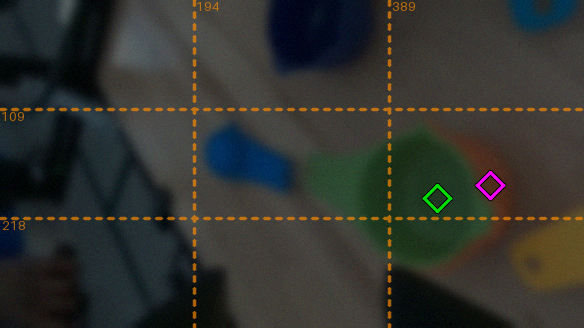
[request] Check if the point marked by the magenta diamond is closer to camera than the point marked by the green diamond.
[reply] Yes.
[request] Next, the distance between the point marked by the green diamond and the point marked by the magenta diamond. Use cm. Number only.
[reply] 6.3
